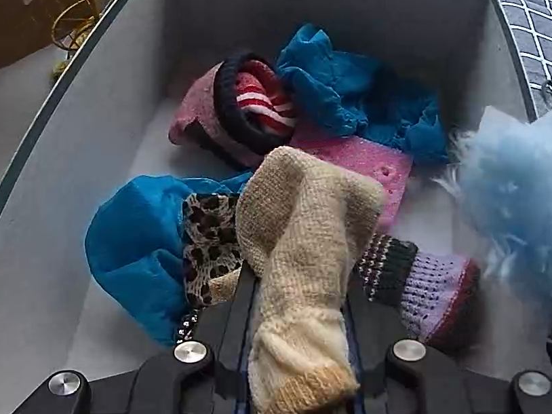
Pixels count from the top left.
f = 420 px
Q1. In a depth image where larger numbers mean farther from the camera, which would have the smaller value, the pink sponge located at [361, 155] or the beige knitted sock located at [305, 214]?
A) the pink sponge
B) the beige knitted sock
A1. B

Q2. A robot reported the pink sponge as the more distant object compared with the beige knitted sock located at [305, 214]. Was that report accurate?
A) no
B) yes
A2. B

